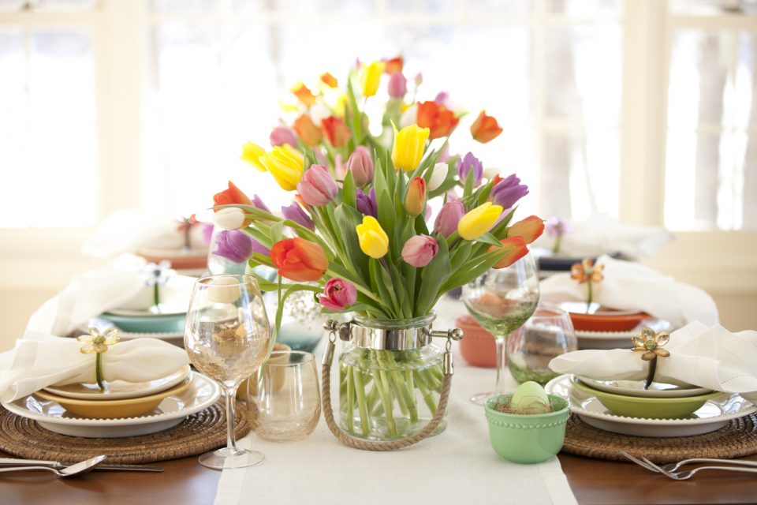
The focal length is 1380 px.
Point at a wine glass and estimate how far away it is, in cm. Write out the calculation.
Location: (228, 348)
Edges: (225, 275), (231, 466)
Size in the image = sqrt((231 - 225)^2 + (466 - 275)^2) = 191 px
Actual size ≈ 20.8 cm
Distance = focal length * actual size / size in the image = 1380 * 20.8 / 191 = 150.3 cm
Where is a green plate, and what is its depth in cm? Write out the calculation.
Location: (648, 404)
Edges: (571, 383), (719, 394)
Size in the image = sqrt((719 - 571)^2 + (394 - 383)^2) = 148 px
Actual size ≈ 17.1 cm
Distance = focal length * actual size / size in the image = 1380 * 17.1 / 148 = 159.4 cm
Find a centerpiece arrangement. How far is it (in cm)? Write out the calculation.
Location: (378, 232)
Edges: (362, 65), (403, 434)
Size in the image = sqrt((403 - 362)^2 + (434 - 65)^2) = 371 px
Actual size ≈ 42.8 cm
Distance = focal length * actual size / size in the image = 1380 * 42.8 / 371 = 159.2 cm
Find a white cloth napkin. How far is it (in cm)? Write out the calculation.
Location: (637, 293)
Edges: (542, 281), (716, 306)
Size in the image = sqrt((716 - 542)^2 + (306 - 281)^2) = 176 px
Actual size ≈ 26.9 cm
Distance = focal length * actual size / size in the image = 1380 * 26.9 / 176 = 210.9 cm
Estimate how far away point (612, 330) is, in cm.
205.3
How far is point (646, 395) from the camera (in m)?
1.587
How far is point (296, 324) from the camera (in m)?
1.982
